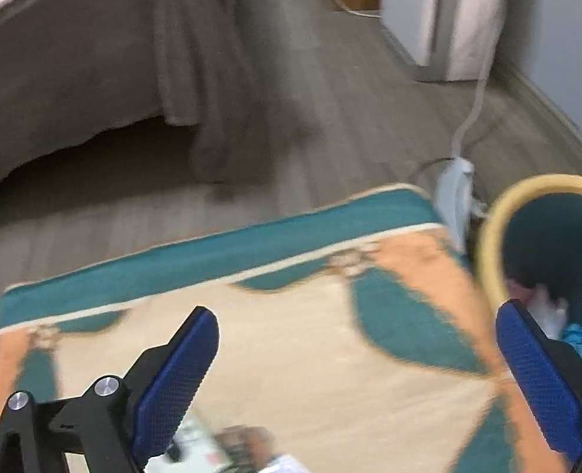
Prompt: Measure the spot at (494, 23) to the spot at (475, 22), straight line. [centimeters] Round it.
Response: 7 centimeters

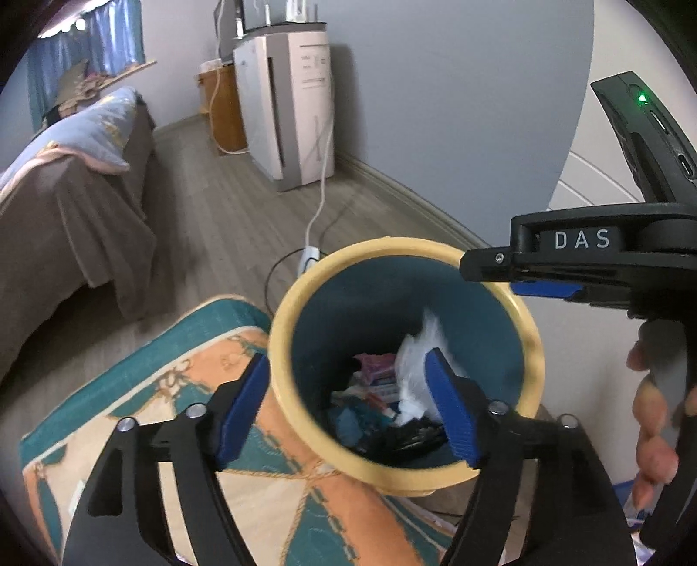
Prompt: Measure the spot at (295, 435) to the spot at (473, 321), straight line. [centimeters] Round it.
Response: 24 centimeters

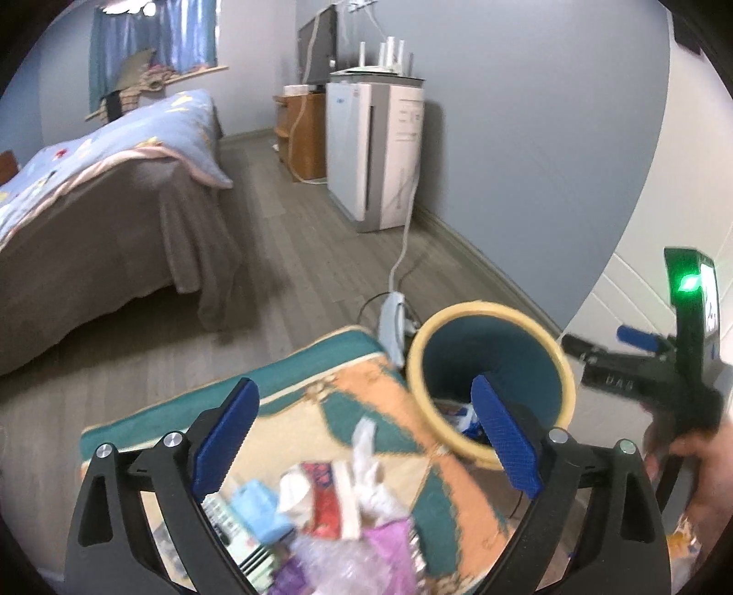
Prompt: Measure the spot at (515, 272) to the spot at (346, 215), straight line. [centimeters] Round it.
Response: 69 centimeters

